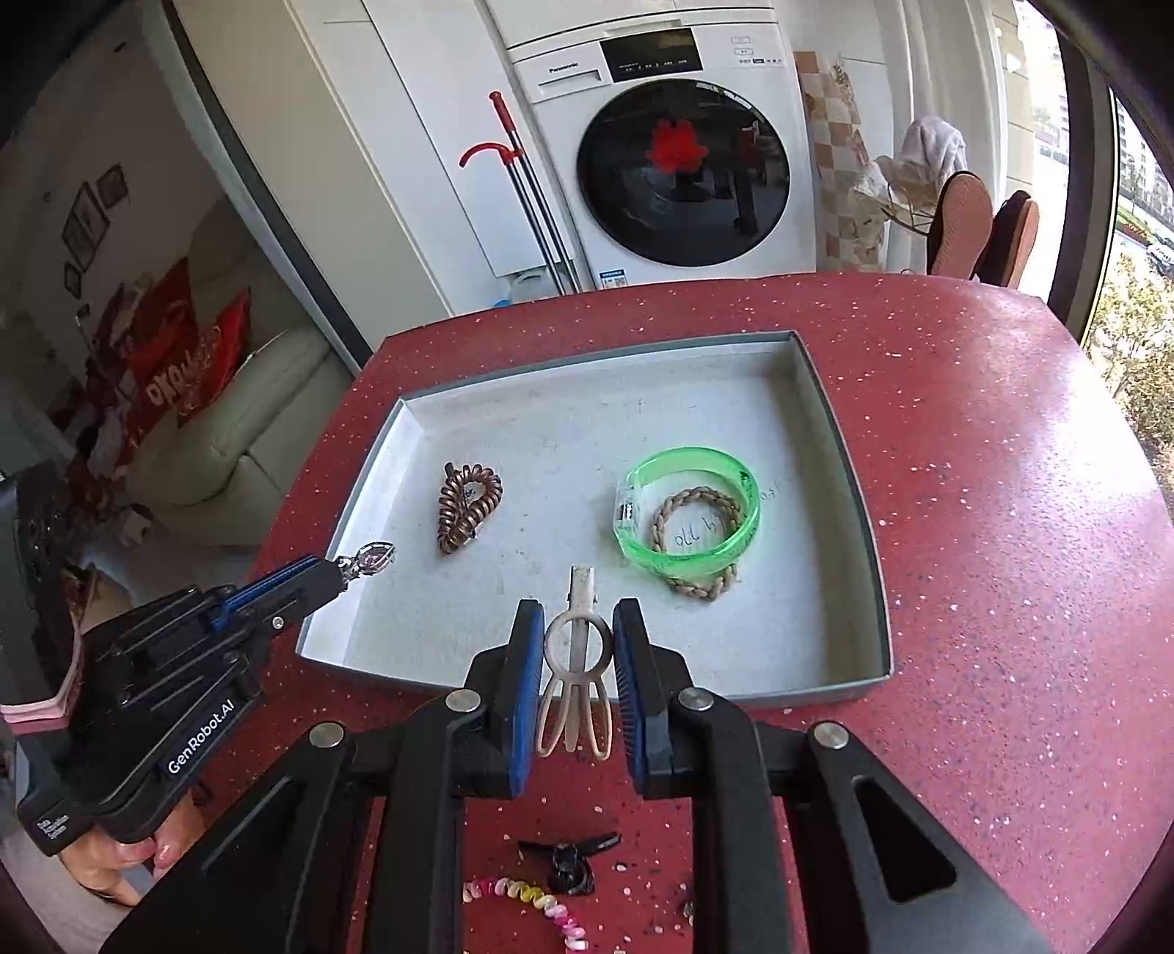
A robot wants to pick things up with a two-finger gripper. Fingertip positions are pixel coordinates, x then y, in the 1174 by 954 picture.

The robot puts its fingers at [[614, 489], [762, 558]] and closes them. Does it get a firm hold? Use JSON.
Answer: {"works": true}

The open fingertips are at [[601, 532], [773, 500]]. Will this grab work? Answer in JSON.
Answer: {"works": true}

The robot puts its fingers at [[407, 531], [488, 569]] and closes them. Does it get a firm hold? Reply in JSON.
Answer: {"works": false, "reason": "slips"}

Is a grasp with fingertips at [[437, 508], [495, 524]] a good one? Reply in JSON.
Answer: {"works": true}

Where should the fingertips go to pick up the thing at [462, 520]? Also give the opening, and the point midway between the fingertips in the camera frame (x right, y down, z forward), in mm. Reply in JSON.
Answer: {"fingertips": [[426, 555], [514, 469]], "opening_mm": 76, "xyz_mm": [-64, 6, 270]}

